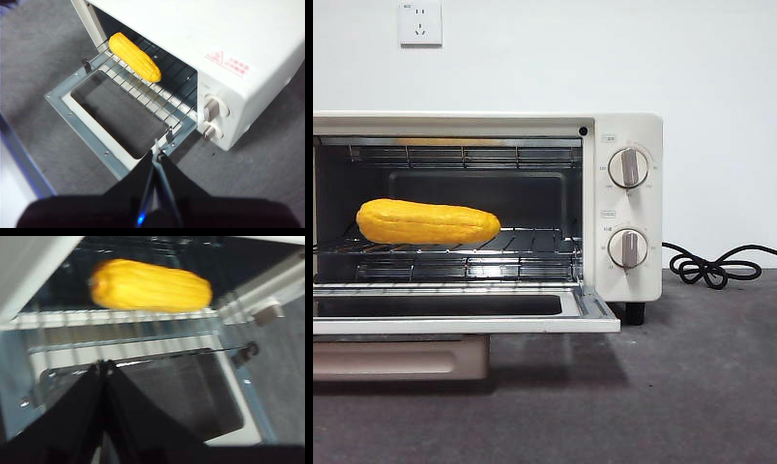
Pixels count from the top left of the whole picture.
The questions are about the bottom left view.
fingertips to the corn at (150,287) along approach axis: 16 centimeters
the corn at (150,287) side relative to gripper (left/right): Right
